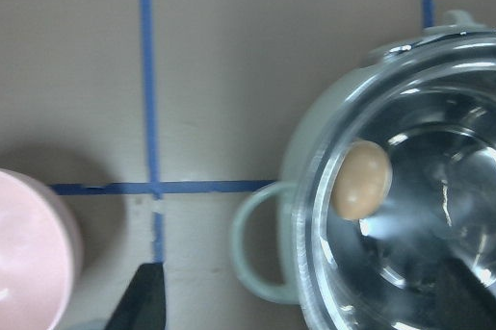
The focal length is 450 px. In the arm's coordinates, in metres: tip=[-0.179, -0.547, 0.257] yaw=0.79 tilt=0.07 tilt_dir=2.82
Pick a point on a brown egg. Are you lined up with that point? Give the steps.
Brown egg: pixel (361, 185)
Where the gripper would land: (288, 192)
Error right in the picture ≈ 0.056 m
Error up in the picture ≈ -0.005 m
Picture right, in the arm's axes = (cos(yaw), sin(yaw)) = (cos(0.79), sin(0.79)) = (0.704, 0.710)
Picture up, in the arm's axes = (-sin(yaw), cos(yaw)) = (-0.710, 0.704)
Move = error right × picture right + error up × picture up = 0.056 × (0.704, 0.710) + (-0.005) × (-0.710, 0.704) = (0.043, 0.036) m
Goal = tip + move = (-0.179, -0.547) + (0.043, 0.036) = (-0.136, -0.511) m
Distance to move = √(0.043² + 0.036²) = 0.056 m
Lined up (within 0.02 m)? 0.056 ≥ 0.02, so no
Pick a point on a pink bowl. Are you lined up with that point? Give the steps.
Pink bowl: pixel (16, 252)
Where the gripper would land: (288, 192)
Error right in the picture ≈ -0.239 m
Error up in the picture ≈ -0.076 m
Picture right, in the arm's axes = (cos(yaw), sin(yaw)) = (cos(0.79), sin(0.79)) = (0.704, 0.710)
Picture up, in the arm's axes = (-sin(yaw), cos(yaw)) = (-0.710, 0.704)
Move = error right × picture right + error up × picture up = -0.239 × (0.704, 0.710) + (-0.076) × (-0.710, 0.704) = (-0.114, -0.223) m
Goal = tip + move = (-0.179, -0.547) + (-0.114, -0.223) = (-0.293, -0.770) m
Distance to move = √((-0.114)² + (-0.223)²) = 0.250 m
Lined up (within 0.02 m)? 0.250 ≥ 0.02, so no
